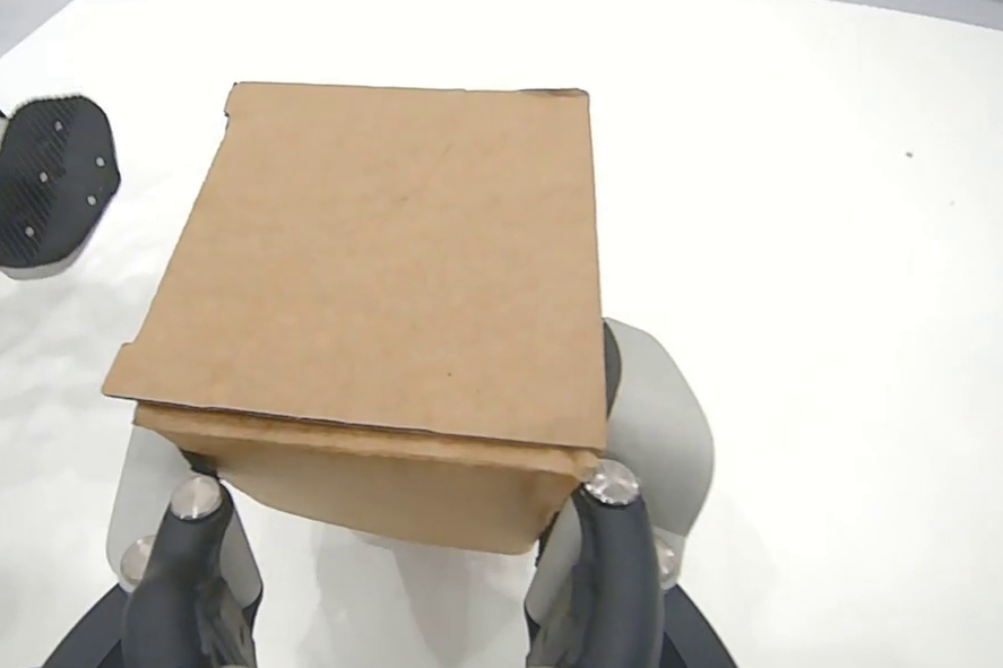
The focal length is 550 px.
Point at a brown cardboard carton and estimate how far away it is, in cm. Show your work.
Location: (374, 328)
Endpoints: (148, 312), (601, 323)
Size in pixels = √((601 - 148)² + (323 - 312)²) = 453 px
Actual size ≈ 7.9 cm
Depth = focal length × actual size / size in pixels = 550 × 7.9 / 453 = 9.6 cm
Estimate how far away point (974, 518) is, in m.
0.166
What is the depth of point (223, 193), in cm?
11.1
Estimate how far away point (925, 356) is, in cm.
19.7
